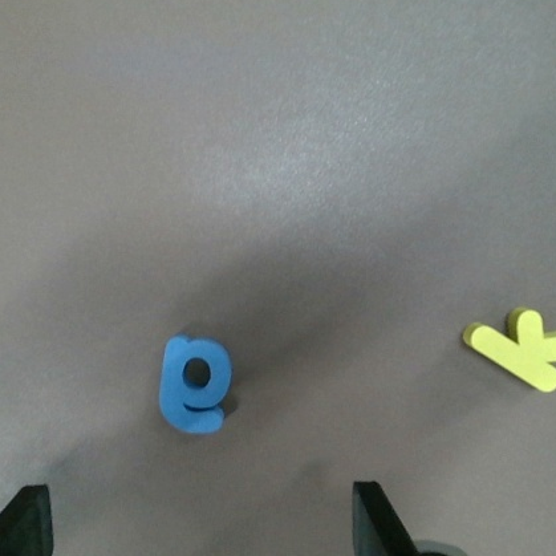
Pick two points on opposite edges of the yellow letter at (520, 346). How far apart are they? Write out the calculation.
Actual span ≈ 2.1 cm
Endpoints: (505, 371), (541, 315)
Span in the image = √((541 - 505)² + (371 - 315)²) = 67 px
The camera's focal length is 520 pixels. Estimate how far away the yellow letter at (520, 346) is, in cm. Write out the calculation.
Depth = focal length · actual span / span in the image = 520 · 2.1 / 67 = 16.3 cm
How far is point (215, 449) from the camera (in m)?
0.19
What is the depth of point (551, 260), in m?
0.17
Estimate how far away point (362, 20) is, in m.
0.17
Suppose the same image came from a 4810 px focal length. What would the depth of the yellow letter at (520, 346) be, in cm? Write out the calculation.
Depth = focal length · actual span / span in the image = 4810 · 2.1 / 67 = 150.8 cm
